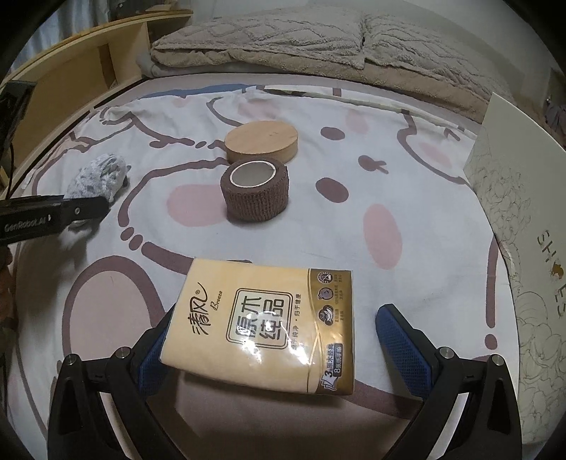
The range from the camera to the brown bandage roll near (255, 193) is 11.9 cm.
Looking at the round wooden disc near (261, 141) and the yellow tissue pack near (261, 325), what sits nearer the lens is the yellow tissue pack.
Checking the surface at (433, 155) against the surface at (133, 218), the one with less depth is the surface at (133, 218).
